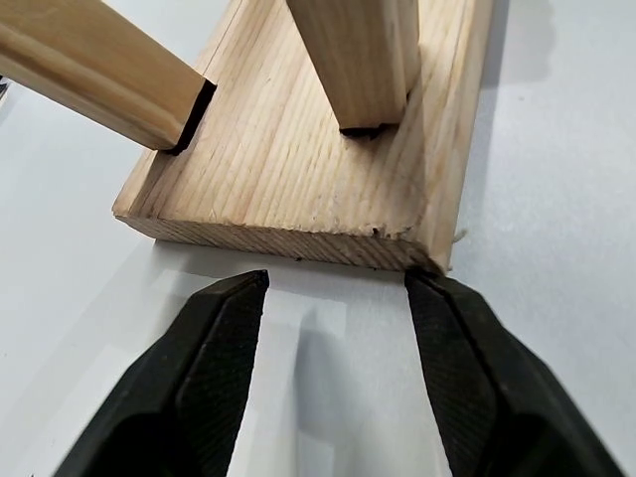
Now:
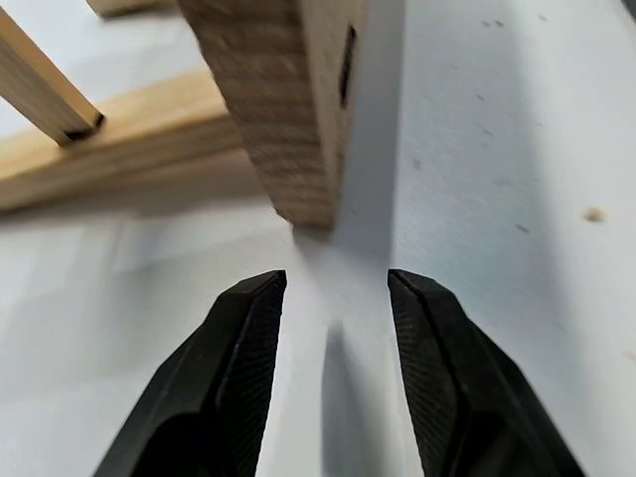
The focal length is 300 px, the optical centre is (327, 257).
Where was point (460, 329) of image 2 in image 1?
on the gripper
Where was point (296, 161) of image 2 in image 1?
moved
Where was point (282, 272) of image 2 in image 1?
on the gripper
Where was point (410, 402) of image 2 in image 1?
on the gripper
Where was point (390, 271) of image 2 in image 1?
on the gripper
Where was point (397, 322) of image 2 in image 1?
on the gripper
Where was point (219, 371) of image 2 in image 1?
on the gripper
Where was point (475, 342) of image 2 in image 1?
on the gripper
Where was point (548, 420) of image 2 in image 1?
on the gripper
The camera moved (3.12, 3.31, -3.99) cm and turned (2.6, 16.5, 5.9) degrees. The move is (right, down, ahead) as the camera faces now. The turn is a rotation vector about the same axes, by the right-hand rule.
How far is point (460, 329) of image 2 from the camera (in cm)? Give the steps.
Match in image 1: it moves with the camera, so can't triangulate
Depth by eye ≈ 6.4 cm
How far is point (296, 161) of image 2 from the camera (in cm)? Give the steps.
Match in image 1: it moved, so can't triangulate
Depth by eye ≈ 10.2 cm
